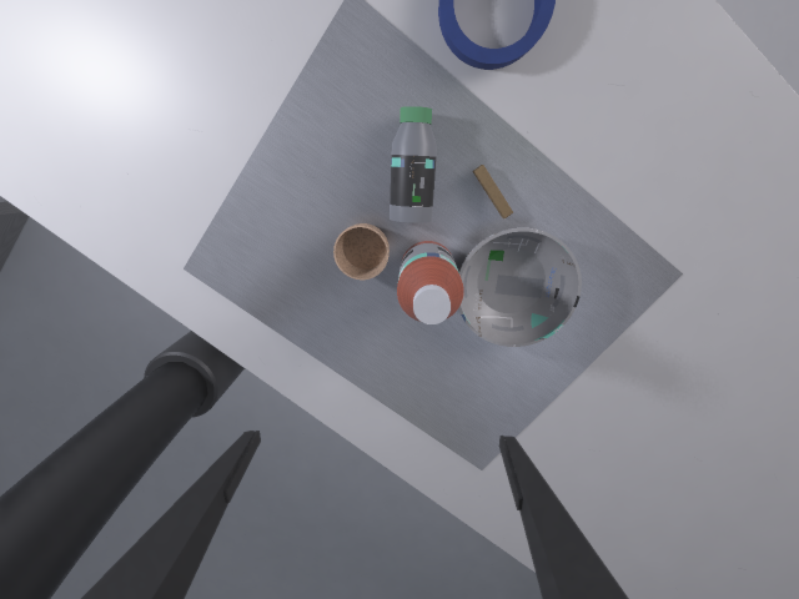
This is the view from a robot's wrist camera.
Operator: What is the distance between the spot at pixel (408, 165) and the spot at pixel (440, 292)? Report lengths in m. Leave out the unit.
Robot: 0.14
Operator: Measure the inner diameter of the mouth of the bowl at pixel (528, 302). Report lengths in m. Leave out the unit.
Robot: 0.12
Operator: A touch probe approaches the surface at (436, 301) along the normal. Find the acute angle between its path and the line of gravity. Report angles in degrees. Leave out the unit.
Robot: 0
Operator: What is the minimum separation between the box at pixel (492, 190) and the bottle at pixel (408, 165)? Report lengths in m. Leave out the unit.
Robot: 0.04
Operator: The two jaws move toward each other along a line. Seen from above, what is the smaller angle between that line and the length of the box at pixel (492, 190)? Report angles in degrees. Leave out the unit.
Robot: 54
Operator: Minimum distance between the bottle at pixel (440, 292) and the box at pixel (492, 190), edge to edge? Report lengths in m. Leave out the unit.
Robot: 0.07
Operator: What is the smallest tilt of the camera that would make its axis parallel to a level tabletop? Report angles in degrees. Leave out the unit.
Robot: 72
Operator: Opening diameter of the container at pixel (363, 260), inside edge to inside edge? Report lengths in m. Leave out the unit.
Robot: 0.05
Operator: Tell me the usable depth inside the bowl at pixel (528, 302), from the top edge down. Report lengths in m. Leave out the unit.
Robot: 0.03
